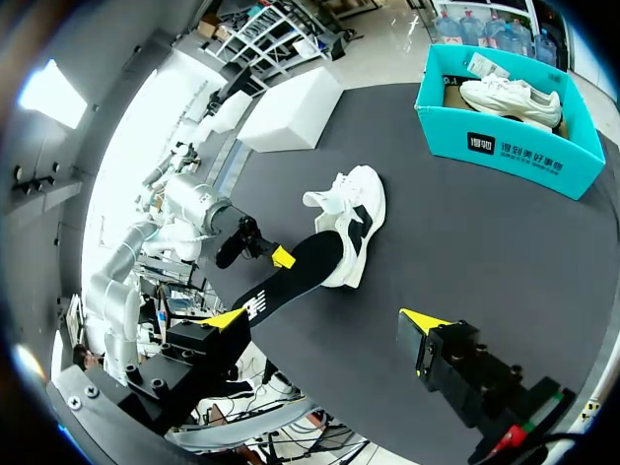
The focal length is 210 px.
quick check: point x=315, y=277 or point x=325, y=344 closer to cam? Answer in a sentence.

Point x=315, y=277 sits closer.

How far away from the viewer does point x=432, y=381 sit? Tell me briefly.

Close to 5.7 cm.

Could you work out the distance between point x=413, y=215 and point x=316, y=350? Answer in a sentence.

They're about 39.2 cm apart.

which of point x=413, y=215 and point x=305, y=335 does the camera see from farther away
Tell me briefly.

Point x=305, y=335, I'd say.

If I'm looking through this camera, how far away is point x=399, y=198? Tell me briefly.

Estimated at 43.1 cm.

